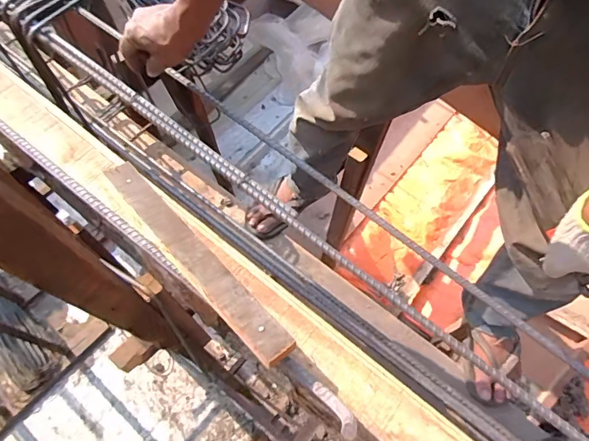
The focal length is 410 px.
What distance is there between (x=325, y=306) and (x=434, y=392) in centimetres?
22.7

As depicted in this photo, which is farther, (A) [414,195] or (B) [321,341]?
(A) [414,195]

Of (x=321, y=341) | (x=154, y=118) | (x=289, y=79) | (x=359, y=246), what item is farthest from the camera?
(x=289, y=79)

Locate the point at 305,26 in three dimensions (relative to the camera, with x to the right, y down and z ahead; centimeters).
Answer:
(7.1, -125.9, 267.4)

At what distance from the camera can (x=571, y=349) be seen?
62.86 inches

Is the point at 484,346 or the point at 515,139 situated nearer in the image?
the point at 515,139

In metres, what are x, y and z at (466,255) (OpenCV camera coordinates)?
(0.890, 0.181, 2.130)

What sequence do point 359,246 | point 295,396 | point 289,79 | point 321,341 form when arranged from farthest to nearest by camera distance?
point 289,79
point 359,246
point 295,396
point 321,341

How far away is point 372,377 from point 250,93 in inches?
88.84

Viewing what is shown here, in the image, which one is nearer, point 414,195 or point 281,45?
point 414,195

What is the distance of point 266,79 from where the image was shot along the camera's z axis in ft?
8.336

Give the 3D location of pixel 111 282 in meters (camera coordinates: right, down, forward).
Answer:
(-0.203, 0.069, 0.458)

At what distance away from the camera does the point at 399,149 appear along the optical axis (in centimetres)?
230.4

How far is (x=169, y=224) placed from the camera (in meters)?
0.503

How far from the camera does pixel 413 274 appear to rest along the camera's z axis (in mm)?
2102

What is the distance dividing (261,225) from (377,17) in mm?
531

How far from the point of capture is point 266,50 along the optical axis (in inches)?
102.17

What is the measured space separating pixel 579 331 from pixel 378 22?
5.400ft

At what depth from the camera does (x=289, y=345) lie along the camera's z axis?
427 mm

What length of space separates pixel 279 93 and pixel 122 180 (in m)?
2.092

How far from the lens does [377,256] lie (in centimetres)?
218.2

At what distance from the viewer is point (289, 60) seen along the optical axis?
8.511 feet

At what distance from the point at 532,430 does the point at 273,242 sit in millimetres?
629
